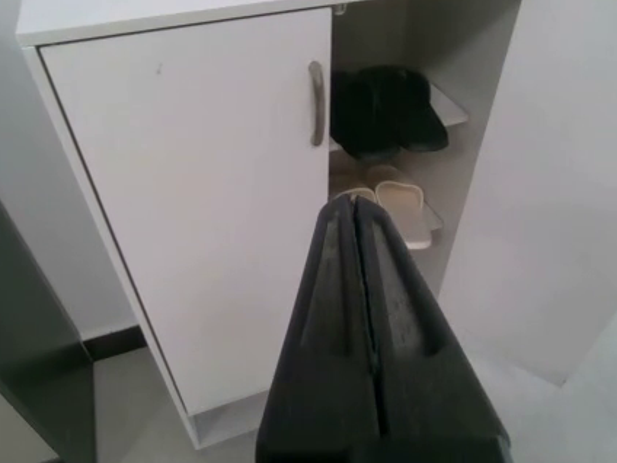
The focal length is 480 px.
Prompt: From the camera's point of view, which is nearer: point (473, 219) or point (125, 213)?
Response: point (125, 213)

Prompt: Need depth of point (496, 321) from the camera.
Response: 75.3 centimeters

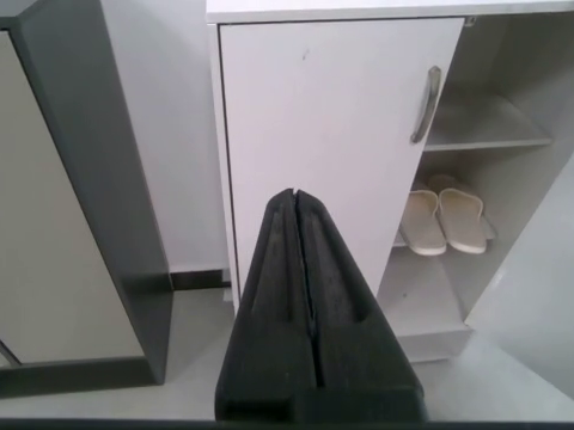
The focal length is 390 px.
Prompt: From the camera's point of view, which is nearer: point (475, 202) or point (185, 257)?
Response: point (475, 202)

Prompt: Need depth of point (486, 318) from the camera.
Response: 74.4 centimeters

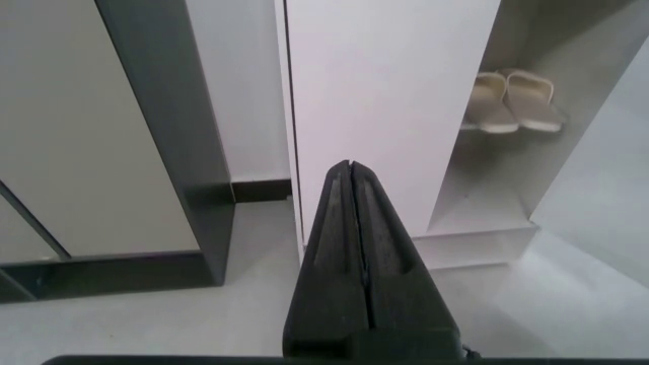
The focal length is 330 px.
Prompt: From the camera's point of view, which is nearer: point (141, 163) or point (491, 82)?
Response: point (141, 163)

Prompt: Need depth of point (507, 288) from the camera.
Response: 69.0 centimeters

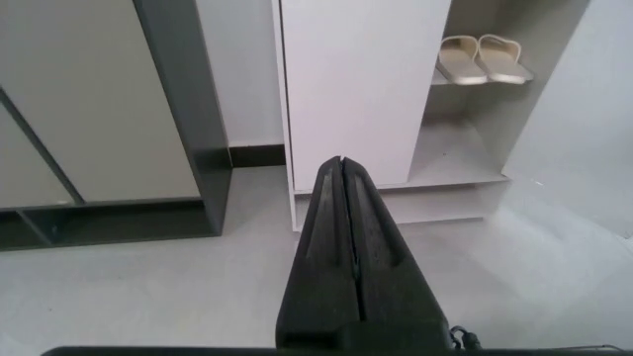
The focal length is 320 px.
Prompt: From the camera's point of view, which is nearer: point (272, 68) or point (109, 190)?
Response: point (109, 190)

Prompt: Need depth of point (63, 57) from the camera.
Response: 44.5 centimeters

